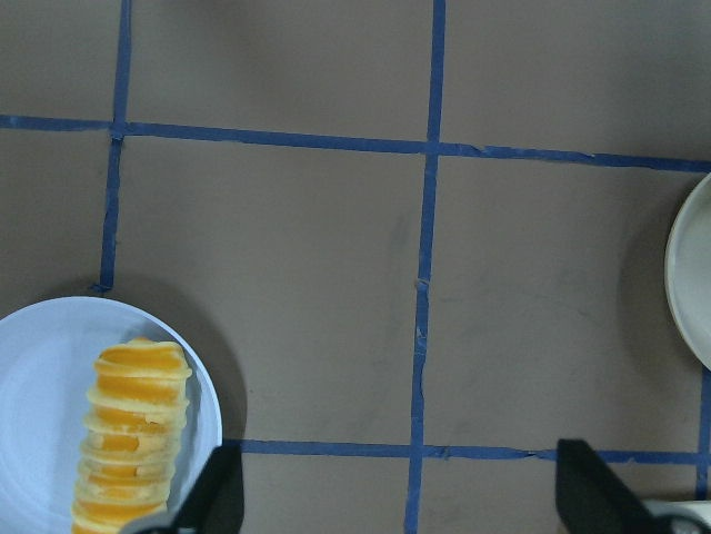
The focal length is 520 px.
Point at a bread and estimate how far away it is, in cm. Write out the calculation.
Pixel: (128, 456)
Edges: (87, 432), (180, 445)
Size in the image = √((180 - 87)² + (445 - 432)²) = 94 px
Physical size ≈ 6.2 cm
Depth = focal length × physical size / size in the image = 520 × 6.2 / 94 = 34.3 cm
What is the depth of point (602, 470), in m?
0.126
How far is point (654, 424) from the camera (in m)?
0.415
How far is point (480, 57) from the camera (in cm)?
40.4
